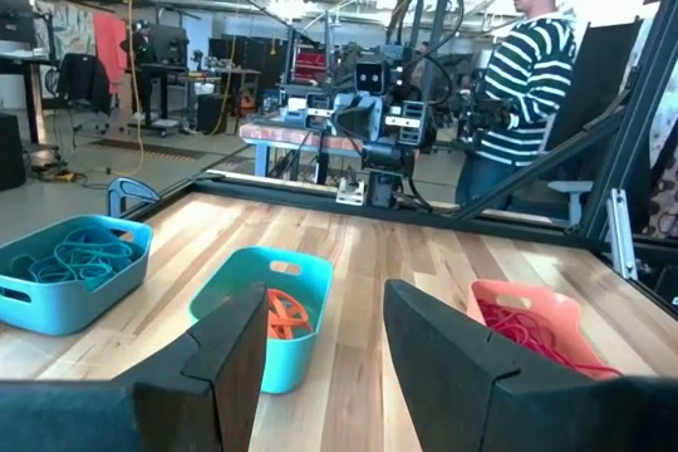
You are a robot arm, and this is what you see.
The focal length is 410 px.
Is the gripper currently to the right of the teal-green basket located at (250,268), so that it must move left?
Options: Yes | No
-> Yes
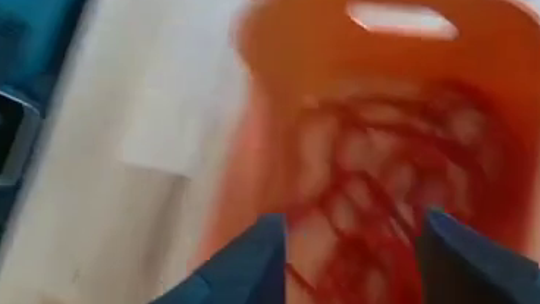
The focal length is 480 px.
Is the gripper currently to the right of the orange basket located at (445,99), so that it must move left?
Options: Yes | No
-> No
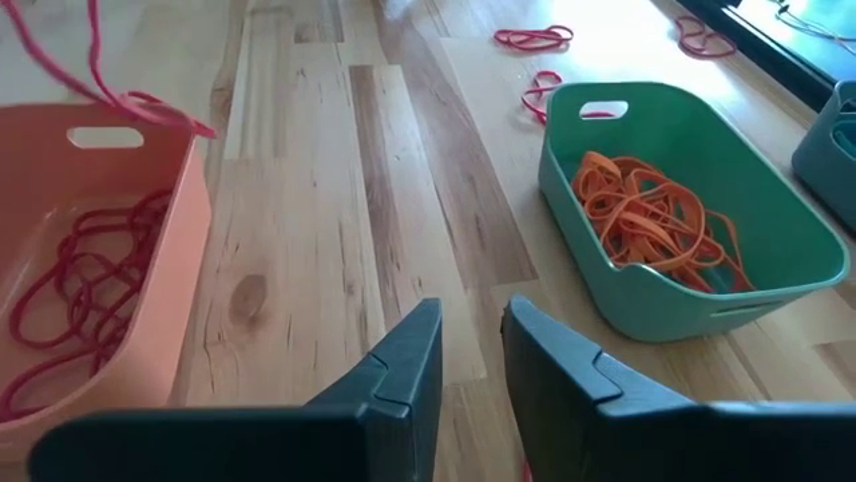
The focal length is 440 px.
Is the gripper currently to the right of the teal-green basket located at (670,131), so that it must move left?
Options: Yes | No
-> No
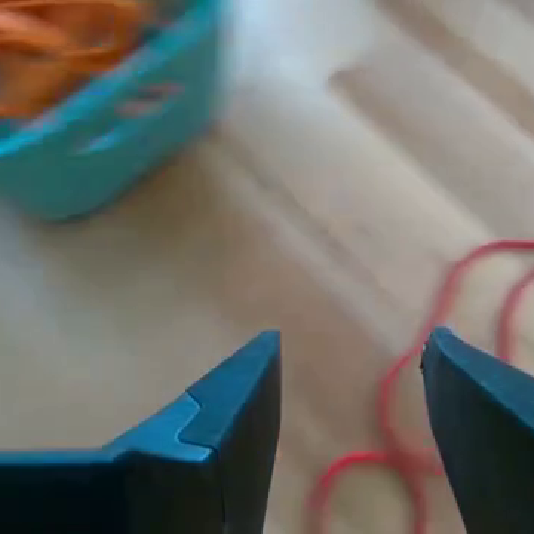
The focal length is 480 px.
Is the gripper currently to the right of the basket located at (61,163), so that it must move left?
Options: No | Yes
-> Yes
